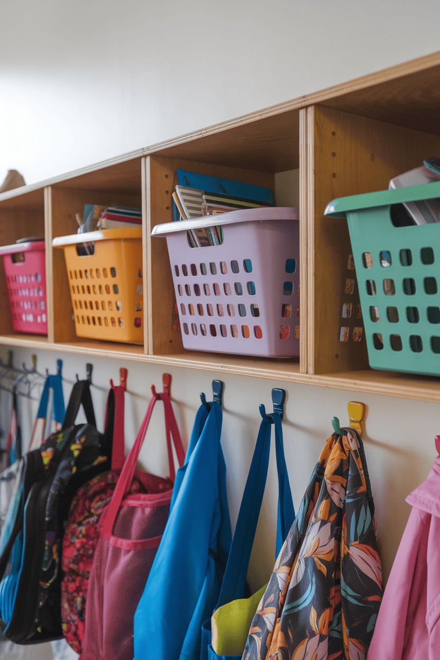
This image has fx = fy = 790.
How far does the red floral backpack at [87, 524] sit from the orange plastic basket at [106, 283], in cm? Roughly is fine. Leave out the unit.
41
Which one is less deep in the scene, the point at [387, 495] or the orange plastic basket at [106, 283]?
point at [387, 495]
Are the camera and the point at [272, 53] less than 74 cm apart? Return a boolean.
False
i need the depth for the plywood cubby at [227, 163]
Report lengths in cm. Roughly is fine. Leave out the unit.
116
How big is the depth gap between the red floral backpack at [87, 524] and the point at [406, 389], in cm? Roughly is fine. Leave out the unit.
49
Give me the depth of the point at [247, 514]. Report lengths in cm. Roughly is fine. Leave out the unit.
111
